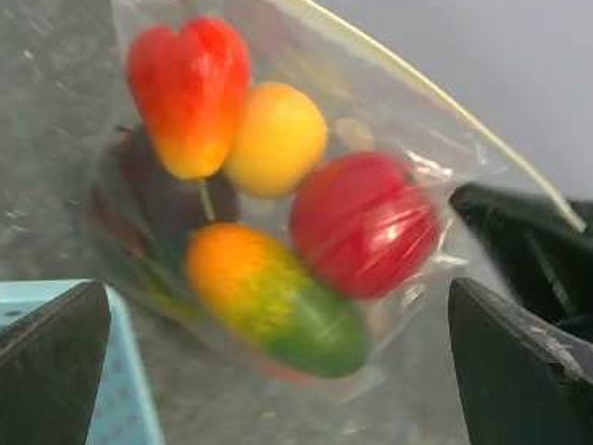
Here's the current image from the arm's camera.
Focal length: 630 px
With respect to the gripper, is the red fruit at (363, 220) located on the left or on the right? right
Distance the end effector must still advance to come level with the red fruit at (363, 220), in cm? about 11.9 cm
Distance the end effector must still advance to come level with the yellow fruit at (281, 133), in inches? about 6.4 in
